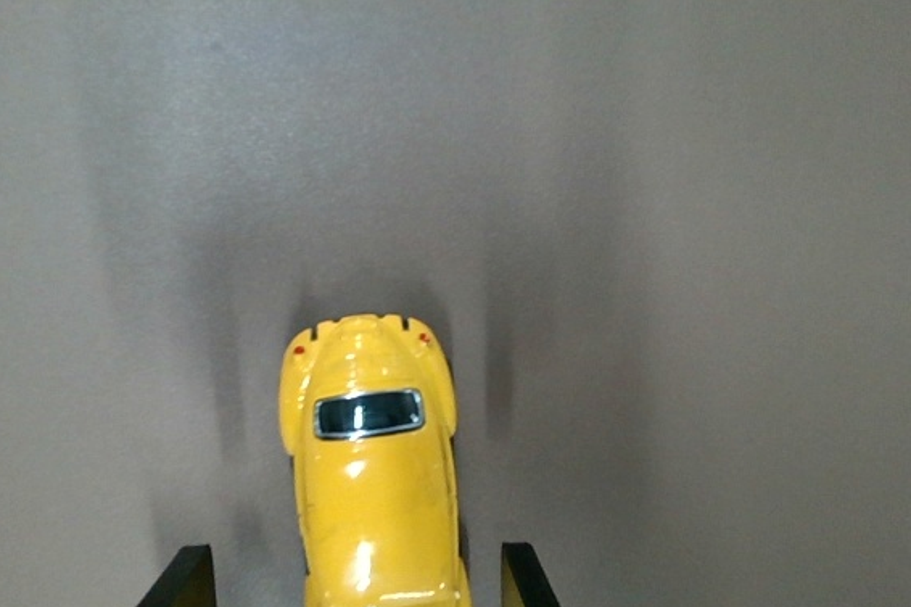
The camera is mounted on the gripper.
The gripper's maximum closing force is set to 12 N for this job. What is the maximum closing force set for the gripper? 12 N
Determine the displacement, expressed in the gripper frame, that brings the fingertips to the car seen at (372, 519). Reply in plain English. To touch the car seen at (372, 519), the robot must shift its gripper 0.004 m right, 0.017 m up and 0.012 m back.
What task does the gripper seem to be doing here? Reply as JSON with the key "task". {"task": "grasping or releasing a toy car"}
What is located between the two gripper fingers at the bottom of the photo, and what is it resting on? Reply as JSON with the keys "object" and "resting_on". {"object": "yellow toy car", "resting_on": "plain grey surface"}
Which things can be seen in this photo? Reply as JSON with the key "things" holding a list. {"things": ["yellow toy car", "two dark gripper fingers", "grey surface"]}
